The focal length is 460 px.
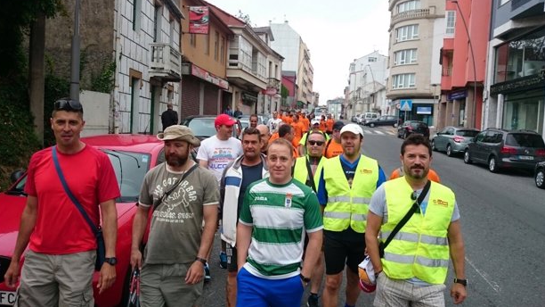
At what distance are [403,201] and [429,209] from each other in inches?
6.9

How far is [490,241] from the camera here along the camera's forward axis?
25.3ft

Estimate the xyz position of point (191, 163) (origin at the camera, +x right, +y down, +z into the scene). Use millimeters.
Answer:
(-645, 81, 3668)

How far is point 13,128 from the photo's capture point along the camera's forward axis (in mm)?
10439

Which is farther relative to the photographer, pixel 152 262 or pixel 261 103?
pixel 261 103

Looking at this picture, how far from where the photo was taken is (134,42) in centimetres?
1815

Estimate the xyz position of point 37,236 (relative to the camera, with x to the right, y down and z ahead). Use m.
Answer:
(-1.63, 0.58, 3.23)

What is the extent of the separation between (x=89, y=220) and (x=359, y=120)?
61403 mm

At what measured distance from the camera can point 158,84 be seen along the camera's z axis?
2183 centimetres

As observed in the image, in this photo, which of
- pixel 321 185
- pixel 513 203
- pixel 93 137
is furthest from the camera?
pixel 513 203

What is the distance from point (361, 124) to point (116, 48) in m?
46.8

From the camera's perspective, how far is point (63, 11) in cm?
1204

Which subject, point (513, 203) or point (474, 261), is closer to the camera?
point (474, 261)

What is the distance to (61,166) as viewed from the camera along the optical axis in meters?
3.21

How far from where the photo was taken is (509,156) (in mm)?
16843

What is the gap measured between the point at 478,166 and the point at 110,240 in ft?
63.5

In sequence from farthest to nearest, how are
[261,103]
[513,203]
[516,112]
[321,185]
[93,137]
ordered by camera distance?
[261,103]
[516,112]
[513,203]
[93,137]
[321,185]

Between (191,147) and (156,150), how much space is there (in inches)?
85.0

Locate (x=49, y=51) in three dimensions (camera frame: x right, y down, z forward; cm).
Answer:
(-776, -354, 1611)

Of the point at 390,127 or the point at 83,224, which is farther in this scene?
the point at 390,127

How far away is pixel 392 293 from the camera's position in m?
3.16

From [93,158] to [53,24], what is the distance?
1490 centimetres

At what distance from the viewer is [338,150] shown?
7.02 metres
